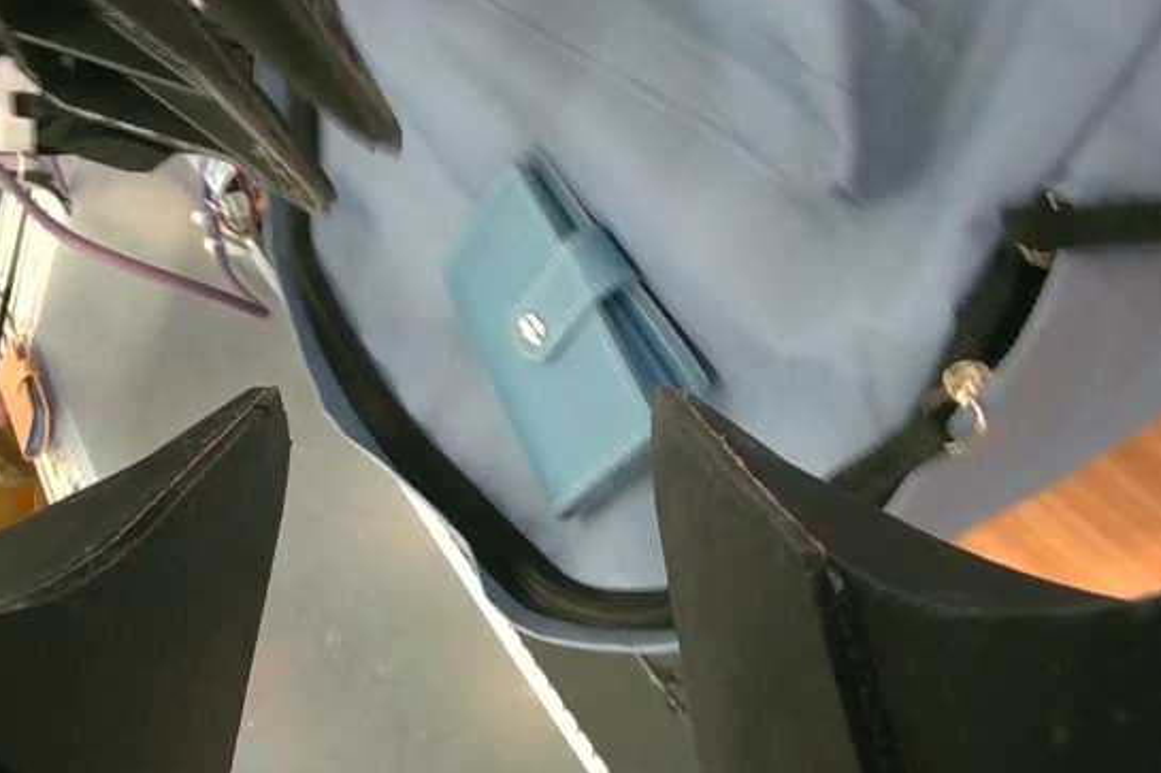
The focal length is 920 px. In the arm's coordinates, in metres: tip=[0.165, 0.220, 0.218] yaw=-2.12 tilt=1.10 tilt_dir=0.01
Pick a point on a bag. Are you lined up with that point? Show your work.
Bag: at (931, 71)
Spot straight below the gripper: (787, 358)
Error right in the picture ≈ 0.038 m
Error up in the picture ≈ 0.064 m
Picture right, in the arm's axes = (cos(yaw), sin(yaw)) = (cos(-2.12), sin(-2.12)) = (-0.522, -0.853)
Picture up, in the arm's axes = (-sin(yaw), cos(yaw)) = (0.853, -0.522)
Move = error right * picture right + error up * picture up = 0.038 * (-0.522, -0.853) + 0.064 * (0.853, -0.522) = (0.035, -0.066) m
New position = tip + move = (0.165, 0.220) + (0.035, -0.066) = (0.200, 0.154) m
Distance to move = sqrt(0.035^2 + (-0.066)^2) = 0.075 m
Lined up (within 0.02 m)? 0.075 >= 0.02, so no
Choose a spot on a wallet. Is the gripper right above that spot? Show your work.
Wallet: at (580, 343)
Spot straight below the gripper: (787, 358)
Error right in the picture ≈ -0.075 m
Error up in the picture ≈ -0.002 m
Picture right, in the arm's axes = (cos(yaw), sin(yaw)) = (cos(-2.12), sin(-2.12)) = (-0.522, -0.853)
Picture up, in the arm's axes = (-sin(yaw), cos(yaw)) = (0.853, -0.522)
Move = error right * picture right + error up * picture up = -0.075 * (-0.522, -0.853) + (-0.002) * (0.853, -0.522) = (0.037, 0.065) m
New position = tip + move = (0.165, 0.220) + (0.037, 0.065) = (0.202, 0.285) m
Distance to move = sqrt(0.037^2 + 0.065^2) = 0.075 m
Lined up (within 0.02 m)? 0.075 >= 0.02, so no
